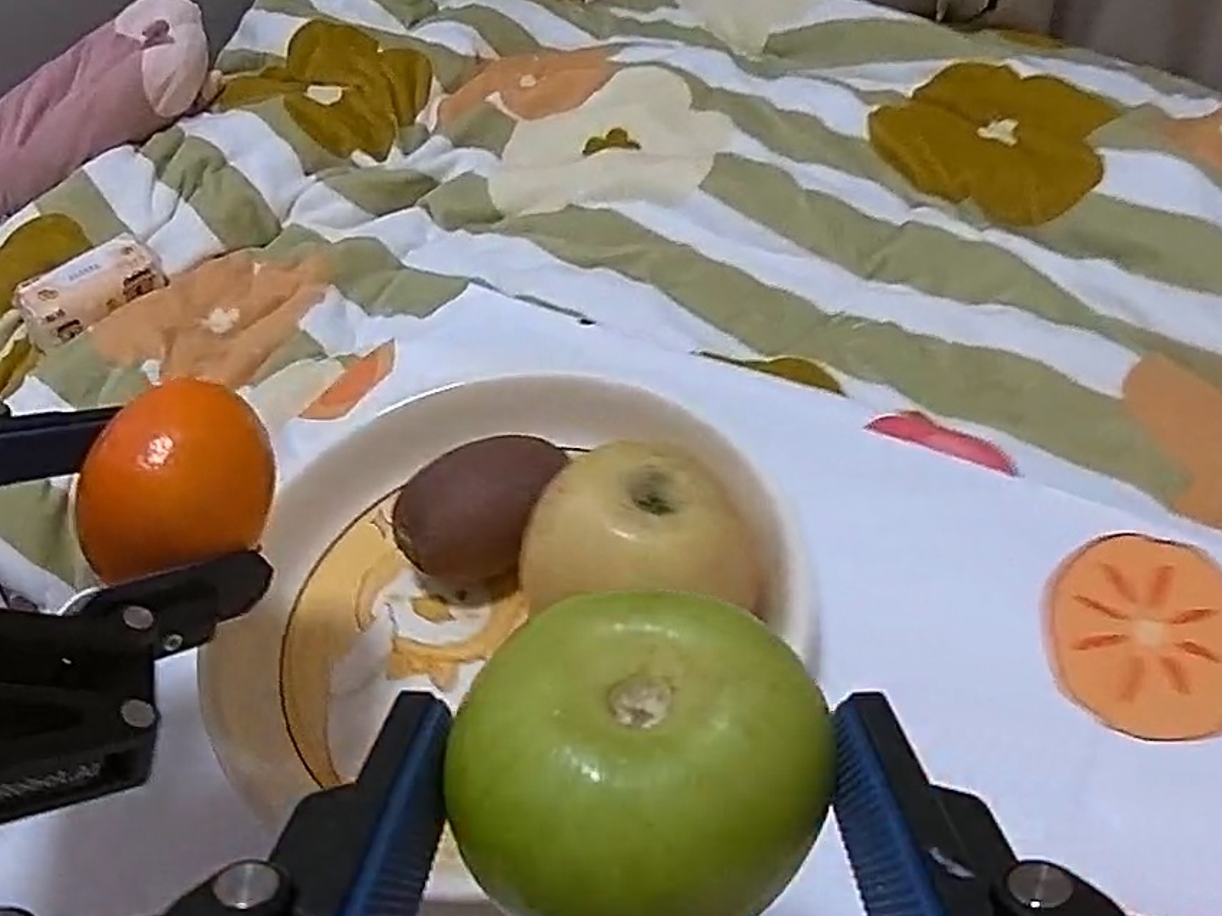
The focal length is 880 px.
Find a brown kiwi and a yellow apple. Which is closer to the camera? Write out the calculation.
Brown kiwi: at (481, 506), depth ≈ 28.3 cm
Yellow apple: at (639, 530), depth ≈ 23.5 cm
Depths: 23.5 < 28.3
Closer: yellow apple
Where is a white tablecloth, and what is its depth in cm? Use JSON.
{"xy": [1130, 800], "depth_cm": 22.3}
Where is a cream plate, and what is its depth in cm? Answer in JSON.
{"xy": [332, 516], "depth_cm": 32.1}
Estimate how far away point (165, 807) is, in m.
0.259
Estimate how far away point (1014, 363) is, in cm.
59.5
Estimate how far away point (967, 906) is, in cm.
7.3
